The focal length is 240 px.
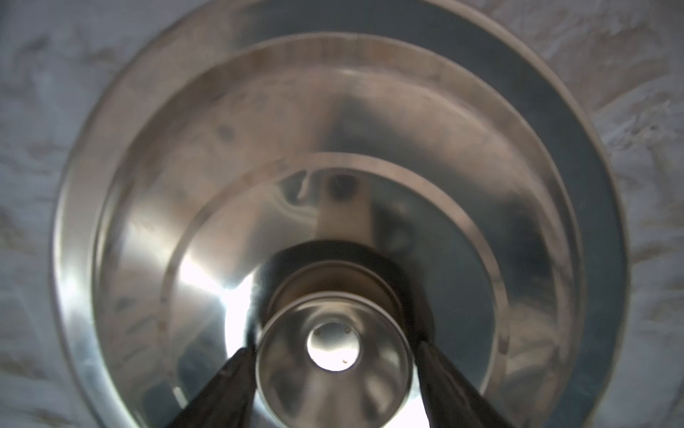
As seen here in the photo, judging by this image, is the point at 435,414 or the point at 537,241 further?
the point at 537,241

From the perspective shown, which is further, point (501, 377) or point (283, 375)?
point (501, 377)

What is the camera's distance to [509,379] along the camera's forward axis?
0.11 meters

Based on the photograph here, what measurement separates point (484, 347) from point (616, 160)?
0.09 meters

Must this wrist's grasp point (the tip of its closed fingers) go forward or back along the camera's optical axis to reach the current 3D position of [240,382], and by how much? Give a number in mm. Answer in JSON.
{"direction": "back", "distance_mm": 17}

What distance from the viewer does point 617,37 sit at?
96mm

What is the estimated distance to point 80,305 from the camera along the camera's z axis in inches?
4.26

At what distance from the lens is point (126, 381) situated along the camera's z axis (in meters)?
0.11

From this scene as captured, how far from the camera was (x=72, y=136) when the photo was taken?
110 mm

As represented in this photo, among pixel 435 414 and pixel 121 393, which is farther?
pixel 121 393

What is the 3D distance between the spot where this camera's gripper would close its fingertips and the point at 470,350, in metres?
0.06

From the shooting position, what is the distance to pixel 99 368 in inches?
4.37

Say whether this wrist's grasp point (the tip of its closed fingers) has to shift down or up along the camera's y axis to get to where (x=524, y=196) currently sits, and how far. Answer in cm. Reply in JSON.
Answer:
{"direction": "up", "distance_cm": 6.0}

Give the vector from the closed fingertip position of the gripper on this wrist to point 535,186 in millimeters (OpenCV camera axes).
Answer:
(81, -64, 3)

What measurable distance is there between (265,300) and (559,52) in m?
0.15

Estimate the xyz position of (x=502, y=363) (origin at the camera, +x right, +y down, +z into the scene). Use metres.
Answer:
(0.074, 0.059, 0.107)

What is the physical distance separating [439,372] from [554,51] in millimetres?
124

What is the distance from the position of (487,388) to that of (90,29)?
8.99 inches

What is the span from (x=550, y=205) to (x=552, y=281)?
0.102ft

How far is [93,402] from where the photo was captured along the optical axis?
4.75 inches

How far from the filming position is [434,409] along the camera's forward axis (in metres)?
0.08

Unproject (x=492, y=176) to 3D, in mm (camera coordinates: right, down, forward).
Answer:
(62, -17, 97)

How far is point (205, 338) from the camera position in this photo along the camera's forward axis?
10.1 centimetres

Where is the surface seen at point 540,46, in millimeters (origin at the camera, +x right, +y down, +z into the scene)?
(82, -67, 97)

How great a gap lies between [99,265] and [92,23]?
9.8 cm
